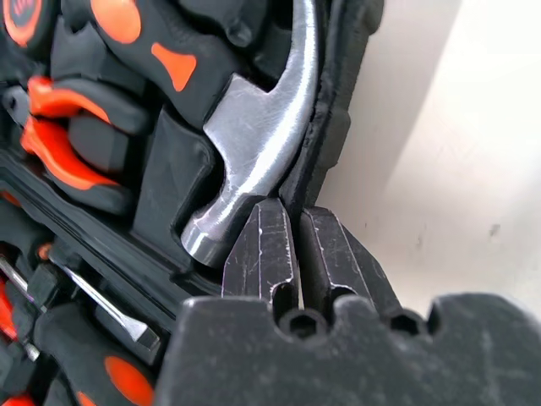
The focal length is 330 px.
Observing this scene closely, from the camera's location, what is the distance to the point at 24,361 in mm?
175

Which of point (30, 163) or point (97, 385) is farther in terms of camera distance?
point (30, 163)

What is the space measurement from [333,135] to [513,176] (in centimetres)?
5.9

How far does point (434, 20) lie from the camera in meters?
0.119

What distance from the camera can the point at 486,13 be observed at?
11.1 cm

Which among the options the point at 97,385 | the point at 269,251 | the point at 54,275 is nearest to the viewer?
the point at 269,251

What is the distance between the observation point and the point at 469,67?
11.2 cm

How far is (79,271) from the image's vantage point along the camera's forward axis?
14.8 cm

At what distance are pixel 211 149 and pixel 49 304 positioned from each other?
4.38 inches

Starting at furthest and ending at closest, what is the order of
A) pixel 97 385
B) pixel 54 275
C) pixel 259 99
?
pixel 54 275
pixel 97 385
pixel 259 99

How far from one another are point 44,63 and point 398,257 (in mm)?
172

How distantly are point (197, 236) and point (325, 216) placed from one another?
0.156 ft

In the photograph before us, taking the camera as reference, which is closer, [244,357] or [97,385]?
[244,357]

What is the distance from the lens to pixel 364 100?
127 millimetres

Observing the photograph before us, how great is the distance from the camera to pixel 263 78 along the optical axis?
0.104 m

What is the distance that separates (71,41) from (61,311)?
0.114m

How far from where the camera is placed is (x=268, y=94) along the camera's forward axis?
0.097m

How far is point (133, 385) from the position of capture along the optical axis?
131 millimetres

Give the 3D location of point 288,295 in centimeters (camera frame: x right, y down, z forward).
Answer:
(0.4, 1.8, 6.4)

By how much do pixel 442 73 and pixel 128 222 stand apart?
0.130m

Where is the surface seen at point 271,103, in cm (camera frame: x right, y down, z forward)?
(0.1, -2.8, 9.6)

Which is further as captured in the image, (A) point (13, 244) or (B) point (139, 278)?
(A) point (13, 244)

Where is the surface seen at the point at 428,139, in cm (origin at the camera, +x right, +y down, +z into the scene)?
(5.5, -2.1, 11.6)
